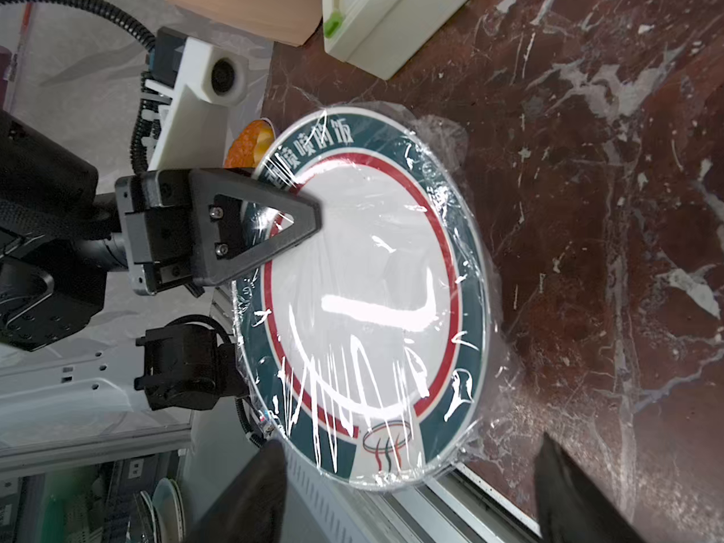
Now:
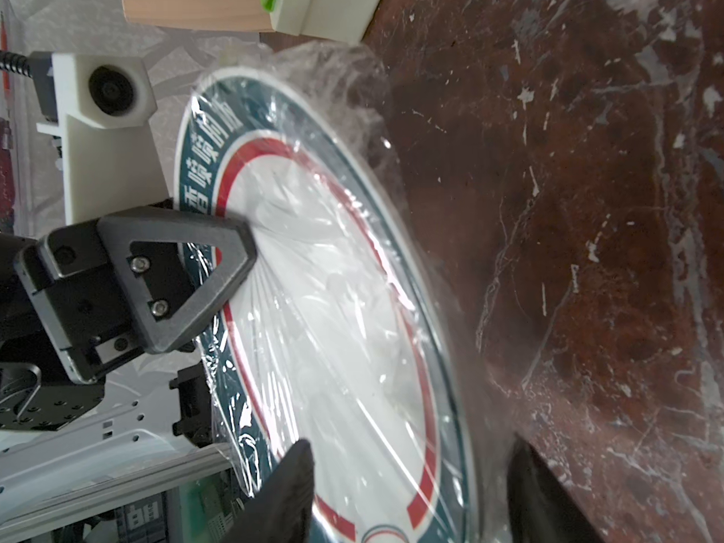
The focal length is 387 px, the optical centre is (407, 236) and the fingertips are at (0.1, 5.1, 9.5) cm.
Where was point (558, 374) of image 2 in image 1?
[518, 352]
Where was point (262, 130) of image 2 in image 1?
[366, 149]
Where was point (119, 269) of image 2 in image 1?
[198, 212]
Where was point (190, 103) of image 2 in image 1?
[313, 116]
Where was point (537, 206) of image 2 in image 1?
[521, 230]
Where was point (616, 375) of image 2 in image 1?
[561, 350]
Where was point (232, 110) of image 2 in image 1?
[350, 131]
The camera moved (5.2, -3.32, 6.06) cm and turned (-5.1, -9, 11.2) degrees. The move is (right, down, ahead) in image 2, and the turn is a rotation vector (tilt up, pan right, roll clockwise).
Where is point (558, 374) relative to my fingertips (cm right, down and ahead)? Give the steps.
Match in image 1: (518, 352)
Lens distortion: small
Corrected for the turn = (518, 352) rotated by (5.1, 9, -11.2) degrees = (603, 291)
Disparity in y = 291 - 374 = -83 px
Pixels from centre = 291 - 236 = 55 px
Depth = (focal length * move down - pixels from centre * move ahead) / disparity = (387 * (-3.32) - 55 * 6.06) / (-83) = (-1284.84 - 333.3) / (-83) = -1618.14 / (-83) = 19.5 cm
Right of the camera: about 7.6 cm
Down from the camera: about 6.5 cm
Offset = (right, down, depth) - fingertips = (7.6, 6.5, 19.5) - (0.1, 5.1, 9.5) = (7.5, 1.4, 10.0) cm
Between the fingers? no
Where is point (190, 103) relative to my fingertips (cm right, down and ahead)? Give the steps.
Match in image 1: (313, 116)
Lens distortion: small
Corrected for the turn = (313, 116) rotated by (5.1, 9, -11.2) degrees = (349, 96)
Disparity in x = 349 - 190 = 159 px
Pixels from centre = 349 - 407 = -58 px
Depth = (focal length * move right - pixels from centre * move ahead) / disparity = (387 * 5.2 - (-58) * 6.06) / 159 = (2012.4 - (-351.48)) / 159 = 2363.88 / 159 = 14.9 cm
Right of the camera: about -8.4 cm
Down from the camera: about -4.7 cm
Offset = (right, down, depth) - fingertips = (-8.4, -4.7, 14.9) - (0.1, 5.1, 9.5) = (-8.5, -9.8, 5.4) cm
Between the fingers? no
